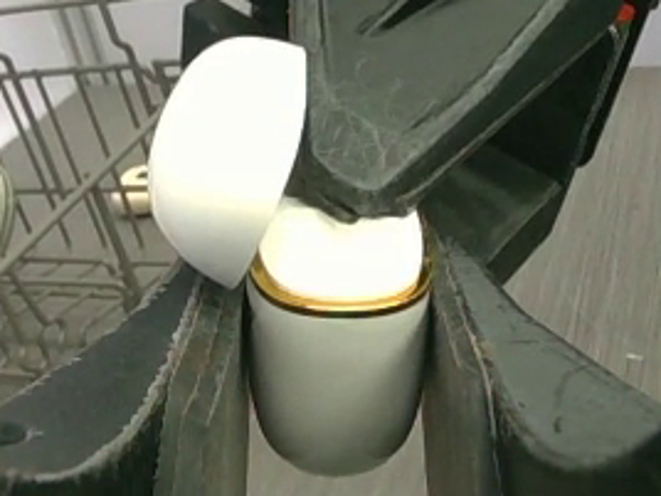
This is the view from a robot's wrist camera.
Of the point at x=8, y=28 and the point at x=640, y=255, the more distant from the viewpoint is the point at x=8, y=28.
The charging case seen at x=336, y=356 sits 115 millimetres from the camera.
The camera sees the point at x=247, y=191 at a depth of 109 millimetres.
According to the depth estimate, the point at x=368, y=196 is 122 millimetres from the camera.
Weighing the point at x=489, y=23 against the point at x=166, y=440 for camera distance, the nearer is the point at x=166, y=440.
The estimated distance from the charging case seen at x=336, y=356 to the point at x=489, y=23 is 67 millimetres.
